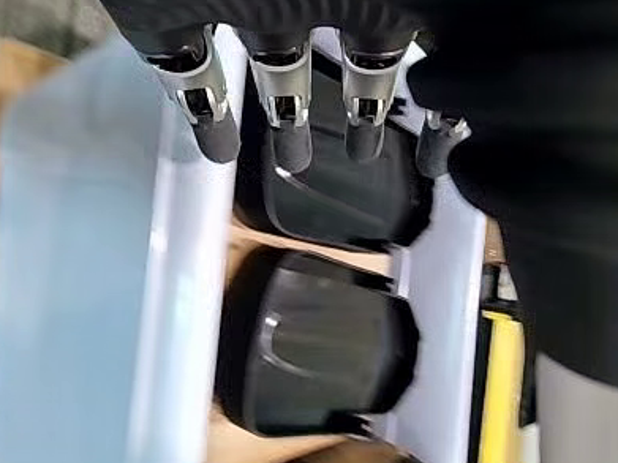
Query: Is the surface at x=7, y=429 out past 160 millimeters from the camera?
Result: yes
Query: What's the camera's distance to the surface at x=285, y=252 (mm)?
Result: around 319 millimeters
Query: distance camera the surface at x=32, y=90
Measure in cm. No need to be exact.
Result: around 34 centimeters
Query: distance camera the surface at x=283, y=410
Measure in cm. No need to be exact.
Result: around 33 centimeters
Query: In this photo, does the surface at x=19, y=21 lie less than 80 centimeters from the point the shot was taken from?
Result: yes
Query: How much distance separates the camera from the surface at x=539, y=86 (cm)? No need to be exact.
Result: around 5 centimeters
